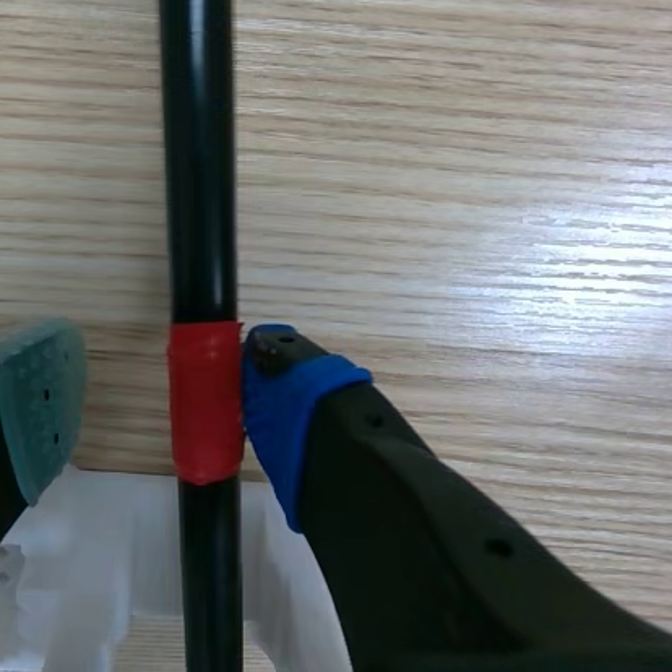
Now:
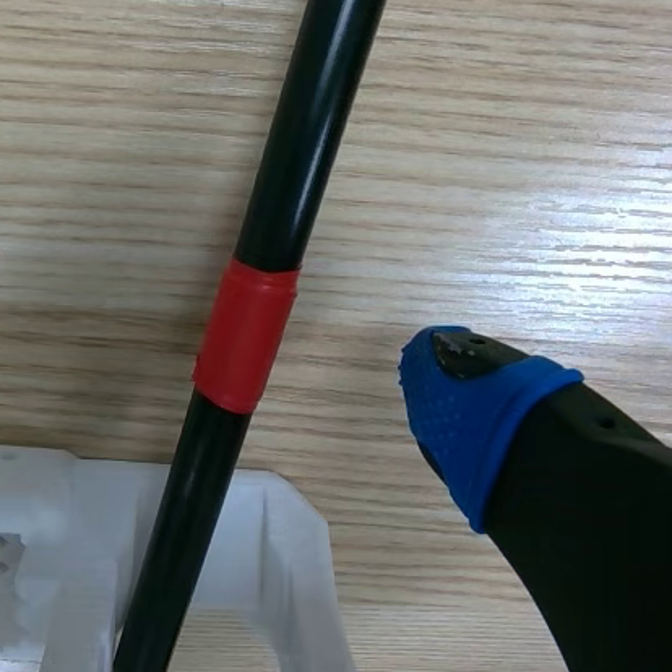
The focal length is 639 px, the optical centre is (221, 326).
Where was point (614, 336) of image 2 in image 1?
[608, 349]
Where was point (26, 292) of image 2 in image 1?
[28, 306]
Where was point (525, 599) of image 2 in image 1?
hidden
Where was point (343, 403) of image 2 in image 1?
hidden
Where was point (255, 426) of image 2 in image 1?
hidden
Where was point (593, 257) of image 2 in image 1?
[586, 270]
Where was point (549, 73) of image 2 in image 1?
[541, 92]
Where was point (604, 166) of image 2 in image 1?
[596, 182]
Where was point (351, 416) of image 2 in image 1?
hidden
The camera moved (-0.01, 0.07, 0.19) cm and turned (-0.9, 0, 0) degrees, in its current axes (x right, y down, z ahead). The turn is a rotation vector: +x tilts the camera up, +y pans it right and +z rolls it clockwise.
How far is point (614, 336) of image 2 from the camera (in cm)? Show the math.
Same point in image 1: (608, 349)
Lens distortion: small
Corrected for the turn = (608, 349) rotated by (0.9, 0, 0) degrees = (608, 339)
Shift in x = 608 − 614 = -6 px, too small to triangulate
Estimated depth ≈ 14.0 cm
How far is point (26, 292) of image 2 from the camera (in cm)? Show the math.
Same point in image 1: (28, 306)
Lens distortion: small
Corrected for the turn = (28, 306) rotated by (0.9, 0, 0) degrees = (28, 296)
Shift in y = 296 − 292 = 4 px, too small to triangulate
Estimated depth ≈ 13.1 cm
